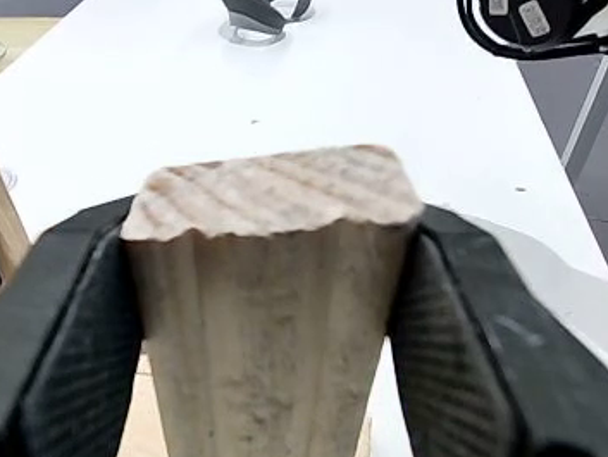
**Question:** Along the viewing direction, how far away is the spot at (x=500, y=169)?
**Answer:** Approximately 52.8 centimetres.

**Question:** Along the viewing direction, how far away is the spot at (x=362, y=161)?
**Answer:** Approximately 8.4 centimetres.

**Question:** Along the viewing direction, how far away is the spot at (x=0, y=278)?
**Answer:** Approximately 27.4 centimetres.

**Question:** Along the viewing direction, how far away is the spot at (x=362, y=230)?
**Answer:** Approximately 7.4 centimetres.

**Question:** Along the viewing direction, how far away is the spot at (x=333, y=175)?
**Answer:** Approximately 8.1 centimetres.

**Question:** Along the viewing direction, how far away is the spot at (x=128, y=385)?
**Answer:** Approximately 7.7 centimetres.

